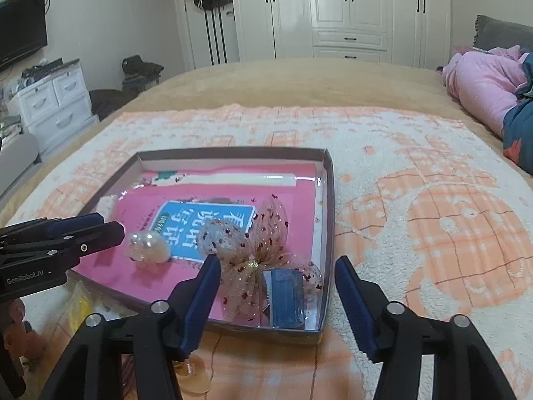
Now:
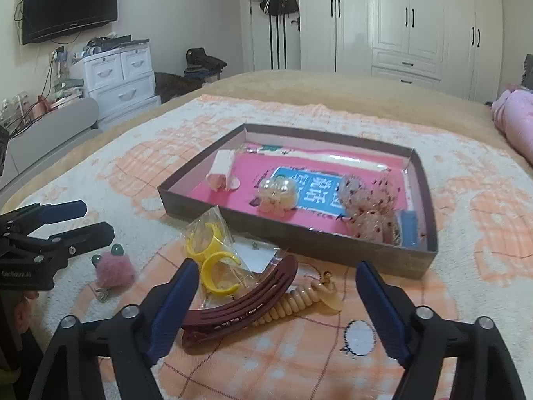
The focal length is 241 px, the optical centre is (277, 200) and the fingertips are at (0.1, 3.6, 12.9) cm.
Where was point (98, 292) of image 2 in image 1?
[25, 364]
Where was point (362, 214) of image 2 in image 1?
[230, 270]
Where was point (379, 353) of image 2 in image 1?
out of view
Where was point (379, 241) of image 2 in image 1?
[243, 314]
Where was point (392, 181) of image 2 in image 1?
[279, 212]
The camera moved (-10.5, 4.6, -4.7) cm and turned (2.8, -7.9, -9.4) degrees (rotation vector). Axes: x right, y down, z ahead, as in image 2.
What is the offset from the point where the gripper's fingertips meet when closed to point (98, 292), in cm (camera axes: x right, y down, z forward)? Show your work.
Same point in image 1: (25, 364)
Lens distortion: too large to triangulate
Estimated depth ≈ 17.1 cm
Right of the camera ≈ -17.2 cm
Down from the camera ≈ 8.8 cm
Offset = (right, down, depth) - fingertips = (-17.2, 8.8, 17.1) - (0.1, 3.6, 12.9) = (-17.3, 5.2, 4.2) cm
Between the fingers? no
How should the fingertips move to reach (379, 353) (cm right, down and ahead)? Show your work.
Same point in image 1: out of view, so can't triangulate
Estimated depth ≈ 13.6 cm
Right of the camera ≈ 7.3 cm
Down from the camera ≈ 11.0 cm
Offset = (right, down, depth) - fingertips = (7.3, 11.0, 13.6) - (0.1, 3.6, 12.9) = (7.2, 7.4, 0.7) cm
Between the fingers? no
